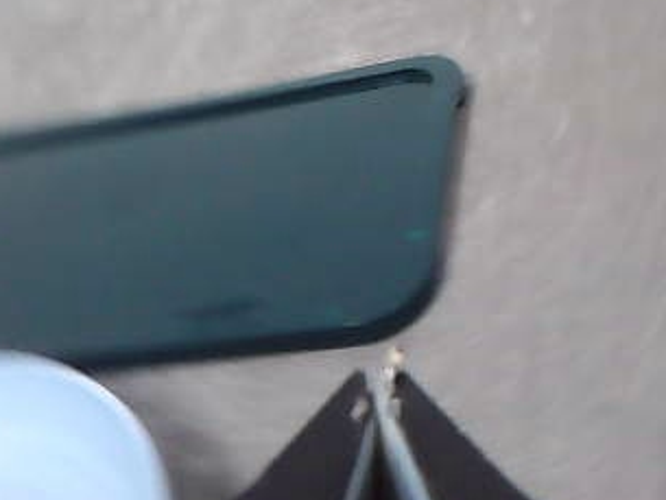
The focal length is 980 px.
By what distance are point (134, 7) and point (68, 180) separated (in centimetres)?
19.6

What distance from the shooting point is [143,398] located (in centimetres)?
33.1

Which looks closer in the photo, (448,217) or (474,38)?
(448,217)

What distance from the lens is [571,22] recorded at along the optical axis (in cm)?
42.5

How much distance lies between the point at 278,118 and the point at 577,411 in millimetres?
212

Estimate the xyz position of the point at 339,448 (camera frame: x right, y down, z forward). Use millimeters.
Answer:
(1, 21, 105)

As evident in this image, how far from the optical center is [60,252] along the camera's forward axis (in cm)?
40.2

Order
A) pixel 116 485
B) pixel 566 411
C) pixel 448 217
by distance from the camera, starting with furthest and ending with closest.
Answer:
1. pixel 448 217
2. pixel 116 485
3. pixel 566 411

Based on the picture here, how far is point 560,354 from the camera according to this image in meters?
0.284

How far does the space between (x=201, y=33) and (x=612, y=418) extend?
13.96 inches

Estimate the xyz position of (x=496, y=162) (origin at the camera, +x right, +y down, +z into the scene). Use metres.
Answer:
(0.061, -0.033, 0.364)

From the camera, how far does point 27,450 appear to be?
321 mm

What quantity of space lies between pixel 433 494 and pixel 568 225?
0.794 feet

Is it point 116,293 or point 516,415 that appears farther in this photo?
point 116,293

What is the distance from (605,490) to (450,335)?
7.4 centimetres

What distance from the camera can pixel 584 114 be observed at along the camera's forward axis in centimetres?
36.9

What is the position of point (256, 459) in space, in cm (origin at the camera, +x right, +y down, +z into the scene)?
(-2.2, 6.2, 29.5)

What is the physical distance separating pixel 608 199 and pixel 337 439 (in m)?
0.241

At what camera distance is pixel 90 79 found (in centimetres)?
53.5

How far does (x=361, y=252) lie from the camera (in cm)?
34.0

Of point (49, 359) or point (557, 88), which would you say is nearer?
point (49, 359)

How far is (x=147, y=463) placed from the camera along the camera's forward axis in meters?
0.276

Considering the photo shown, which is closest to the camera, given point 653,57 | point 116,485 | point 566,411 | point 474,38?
point 566,411
